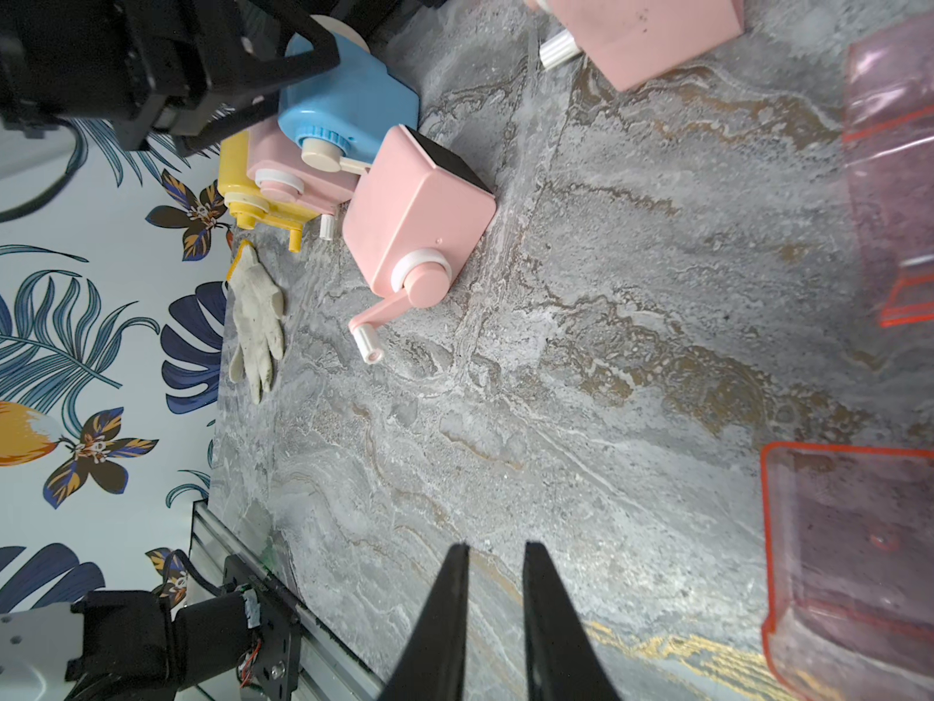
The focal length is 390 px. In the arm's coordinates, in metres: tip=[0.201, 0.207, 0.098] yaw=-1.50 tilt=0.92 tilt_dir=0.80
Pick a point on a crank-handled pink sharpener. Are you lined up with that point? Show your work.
Crank-handled pink sharpener: pixel (418, 213)
Going straight down, the gripper lands at: (646, 507)
Error right in the picture ≈ -0.094 m
Error up in the picture ≈ 0.132 m
Picture right, in the arm's axes = (cos(yaw), sin(yaw)) = (cos(-1.50), sin(-1.50)) = (0.071, -0.997)
Picture up, in the arm's axes = (-sin(yaw), cos(yaw)) = (0.997, 0.071)
Move = error right * picture right + error up * picture up = -0.094 * (0.071, -0.997) + 0.132 * (0.997, 0.071) = (0.125, 0.103) m
New position = tip + move = (0.201, 0.207) + (0.125, 0.103) = (0.326, 0.310) m
Distance to move = sqrt(0.125^2 + 0.103^2) = 0.162 m
Lined up (within 0.02 m)? 0.162 >= 0.02, so no
